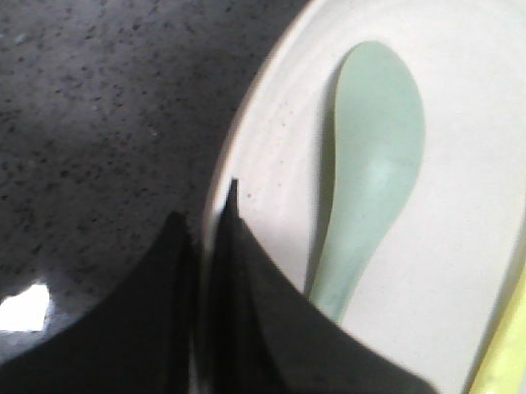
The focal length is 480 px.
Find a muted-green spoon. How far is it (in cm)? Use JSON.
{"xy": [380, 124], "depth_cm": 18.2}
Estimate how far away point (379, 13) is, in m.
0.17
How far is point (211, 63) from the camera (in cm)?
20.7
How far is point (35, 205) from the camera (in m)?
0.17
